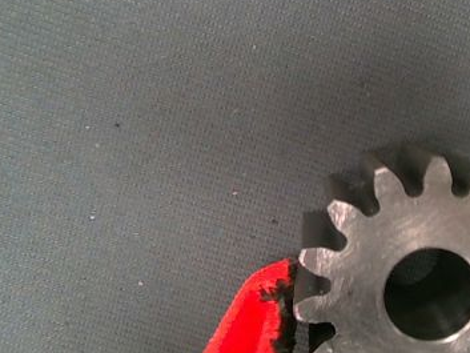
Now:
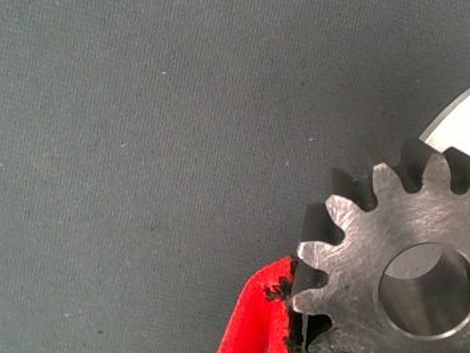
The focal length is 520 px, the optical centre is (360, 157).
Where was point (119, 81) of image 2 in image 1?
out of view
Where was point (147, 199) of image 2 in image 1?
[363, 44]
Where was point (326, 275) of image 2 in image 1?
moved
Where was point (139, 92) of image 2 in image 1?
out of view
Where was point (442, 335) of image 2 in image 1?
moved
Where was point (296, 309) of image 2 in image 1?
on the gripper
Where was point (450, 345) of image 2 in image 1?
moved
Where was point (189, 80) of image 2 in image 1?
out of view
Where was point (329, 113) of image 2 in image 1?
out of view
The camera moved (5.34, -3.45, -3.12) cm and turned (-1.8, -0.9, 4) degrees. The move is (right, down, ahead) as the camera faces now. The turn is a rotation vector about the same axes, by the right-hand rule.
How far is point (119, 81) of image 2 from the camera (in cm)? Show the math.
In image 1: out of view, so can't triangulate
Estimated depth: about 12.3 cm
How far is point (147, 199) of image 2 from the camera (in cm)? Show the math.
In image 1: (363, 44)
Lens distortion: small
Without the rotation = (363, 44) rotated by (1.8, 0.9, -4) degrees = (363, 27)
Parallax in x = 363 - 147 = 216 px
Pixels from centre = 363 - 360 = 3 px
Depth = (focal length * move right - pixels from centre * move ahead) / parallax = (520 * 5.34 - 3 * (-3.12)) / 216 = (2776.8 - (-9.36)) / 216 = 2786.16 / 216 = 12.9 cm
